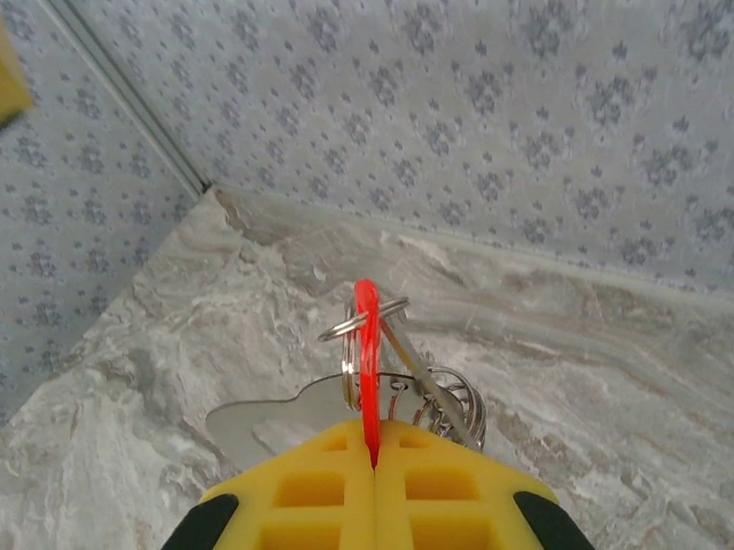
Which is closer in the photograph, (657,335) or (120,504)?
(657,335)

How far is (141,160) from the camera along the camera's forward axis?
2.636 feet

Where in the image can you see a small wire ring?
[335,334]

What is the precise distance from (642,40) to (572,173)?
0.15 m

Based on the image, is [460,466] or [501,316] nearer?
[460,466]

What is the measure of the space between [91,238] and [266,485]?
33.07 inches

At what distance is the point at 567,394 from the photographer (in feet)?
1.57

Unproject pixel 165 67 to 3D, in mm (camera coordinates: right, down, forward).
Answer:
(-305, -314, 668)

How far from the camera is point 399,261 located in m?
0.64

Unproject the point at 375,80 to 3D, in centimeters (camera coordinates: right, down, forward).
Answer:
(0.8, -21.9, 50.1)

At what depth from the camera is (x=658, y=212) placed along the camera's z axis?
0.46 m

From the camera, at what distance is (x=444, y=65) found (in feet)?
1.46

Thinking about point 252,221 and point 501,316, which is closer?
point 501,316

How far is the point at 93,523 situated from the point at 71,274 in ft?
1.34

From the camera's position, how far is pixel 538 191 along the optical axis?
0.52m

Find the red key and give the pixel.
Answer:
(367,334)

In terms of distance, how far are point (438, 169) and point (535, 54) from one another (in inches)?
7.62

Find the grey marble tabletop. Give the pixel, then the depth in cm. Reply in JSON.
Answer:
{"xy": [596, 378], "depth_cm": 47.9}

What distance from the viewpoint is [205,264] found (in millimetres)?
746

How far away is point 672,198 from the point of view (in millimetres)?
442
